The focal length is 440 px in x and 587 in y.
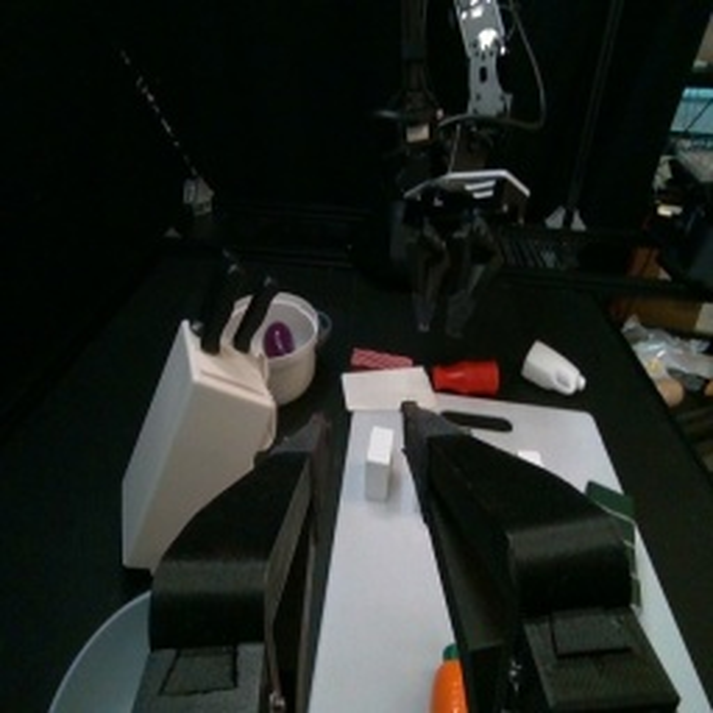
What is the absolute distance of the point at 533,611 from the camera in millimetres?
72

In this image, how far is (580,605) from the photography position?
7.2cm

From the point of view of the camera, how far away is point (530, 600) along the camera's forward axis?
0.235 ft

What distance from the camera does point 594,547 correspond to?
7.2 centimetres

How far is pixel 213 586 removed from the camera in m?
0.07

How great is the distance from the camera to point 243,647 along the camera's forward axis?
0.227 ft
